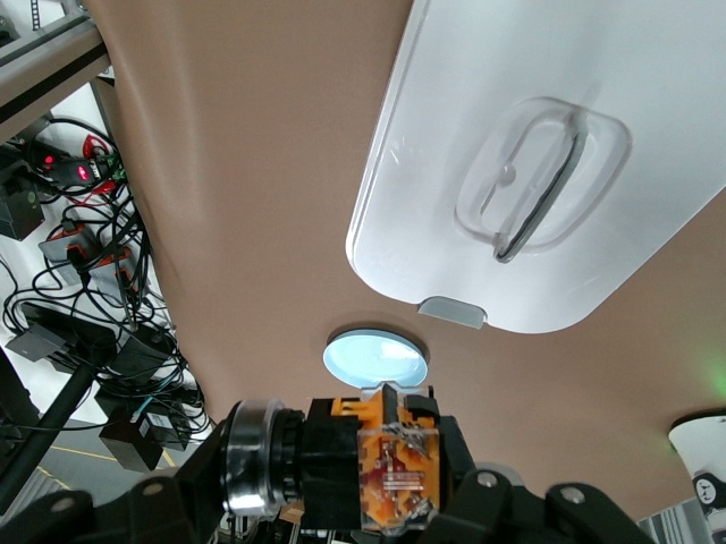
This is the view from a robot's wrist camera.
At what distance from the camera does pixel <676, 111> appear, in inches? I'd say 10 in.
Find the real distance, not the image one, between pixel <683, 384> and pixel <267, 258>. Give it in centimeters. 70 cm
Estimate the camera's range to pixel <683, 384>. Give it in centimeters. 71 cm.
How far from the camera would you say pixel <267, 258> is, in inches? Roughly 25 in.
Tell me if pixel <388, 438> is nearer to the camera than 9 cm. Nope
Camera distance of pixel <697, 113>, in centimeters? About 26 cm from the camera.
